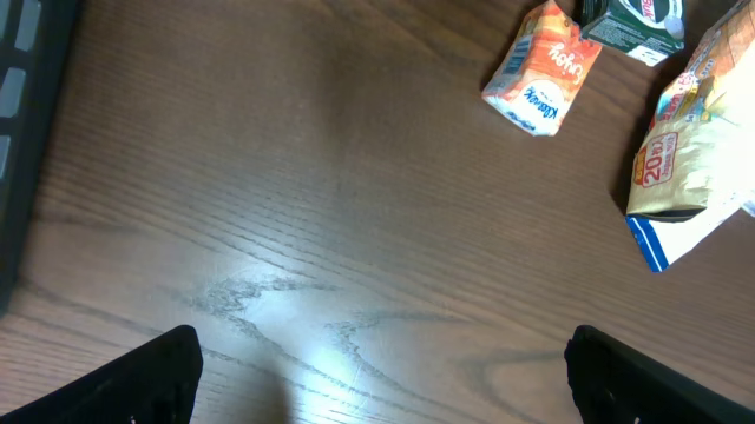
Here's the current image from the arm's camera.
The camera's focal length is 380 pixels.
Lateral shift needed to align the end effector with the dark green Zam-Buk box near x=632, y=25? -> Right 15.8 cm
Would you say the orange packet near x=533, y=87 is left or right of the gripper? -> Right
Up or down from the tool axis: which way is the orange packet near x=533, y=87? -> Up
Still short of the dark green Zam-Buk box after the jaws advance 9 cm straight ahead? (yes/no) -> Yes
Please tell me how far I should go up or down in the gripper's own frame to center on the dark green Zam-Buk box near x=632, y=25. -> Up 7.3 cm
